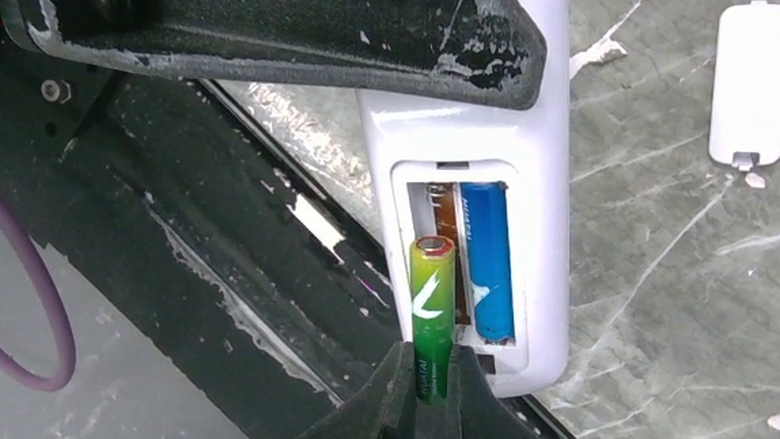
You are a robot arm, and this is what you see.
- Distance the end effector must still advance to come level with the blue battery near x=483, y=196?
- ~1 centimeter
- Can you see if the blue battery near x=483, y=196 is left of the fingertips?
- no
- Is the green battery near x=431, y=250 less than 8 centimeters from the gripper's fingertips?
- yes
